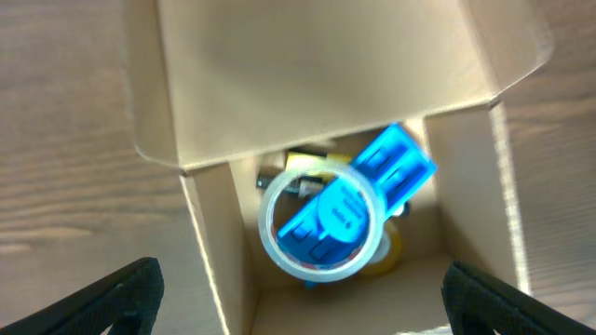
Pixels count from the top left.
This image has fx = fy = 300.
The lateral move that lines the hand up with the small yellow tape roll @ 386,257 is 7.6 centimetres right.
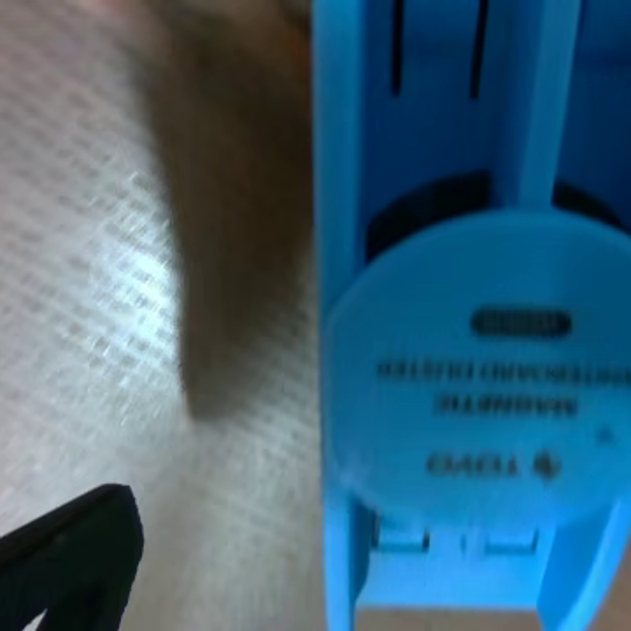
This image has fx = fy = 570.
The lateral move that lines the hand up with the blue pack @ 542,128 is 1.7 centimetres right.
